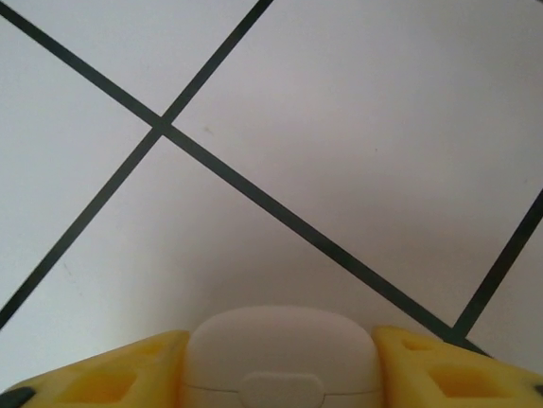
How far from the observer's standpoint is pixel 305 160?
0.105 meters

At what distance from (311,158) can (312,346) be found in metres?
0.051

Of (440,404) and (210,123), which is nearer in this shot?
(440,404)

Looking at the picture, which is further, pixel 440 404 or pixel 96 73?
pixel 96 73

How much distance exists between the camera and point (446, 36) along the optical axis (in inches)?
4.37

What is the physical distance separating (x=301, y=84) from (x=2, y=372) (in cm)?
11.4

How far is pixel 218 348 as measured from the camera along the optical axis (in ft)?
0.253

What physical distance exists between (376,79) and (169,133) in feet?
0.205

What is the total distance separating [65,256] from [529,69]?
0.467 ft

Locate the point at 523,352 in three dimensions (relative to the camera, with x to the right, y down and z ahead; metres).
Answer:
(0.063, 0.037, 0.092)

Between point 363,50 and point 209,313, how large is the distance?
0.287ft

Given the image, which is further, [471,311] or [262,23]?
[262,23]

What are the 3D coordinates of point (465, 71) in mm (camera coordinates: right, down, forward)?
(57, -39, 108)

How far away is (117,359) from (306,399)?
0.038m

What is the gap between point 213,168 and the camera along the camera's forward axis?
4.19 inches

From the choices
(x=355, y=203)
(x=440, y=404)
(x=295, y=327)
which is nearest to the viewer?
(x=440, y=404)

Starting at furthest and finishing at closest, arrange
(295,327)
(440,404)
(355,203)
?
(355,203) → (295,327) → (440,404)

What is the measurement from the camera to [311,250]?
100 millimetres

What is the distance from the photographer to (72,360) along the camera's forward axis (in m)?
0.097

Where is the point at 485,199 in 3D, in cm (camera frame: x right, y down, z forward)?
(5.8, -0.1, 10.0)

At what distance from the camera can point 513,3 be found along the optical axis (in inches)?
4.42

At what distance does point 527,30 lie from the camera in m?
0.110

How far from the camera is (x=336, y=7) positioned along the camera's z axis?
4.53 inches
